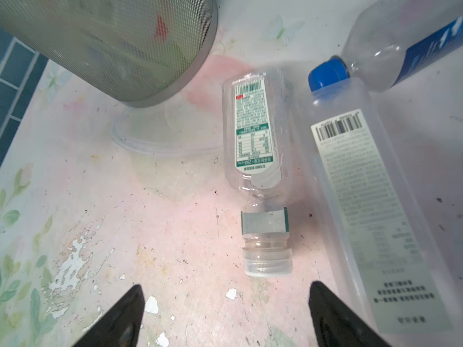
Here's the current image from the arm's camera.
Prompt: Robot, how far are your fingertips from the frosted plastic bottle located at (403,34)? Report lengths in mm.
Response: 204 mm.

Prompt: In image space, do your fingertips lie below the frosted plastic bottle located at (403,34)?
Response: Yes.

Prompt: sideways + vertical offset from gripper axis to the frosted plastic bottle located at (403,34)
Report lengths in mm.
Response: 131 mm to the right; 114 mm up.

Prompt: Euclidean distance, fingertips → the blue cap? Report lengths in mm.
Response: 178 mm.

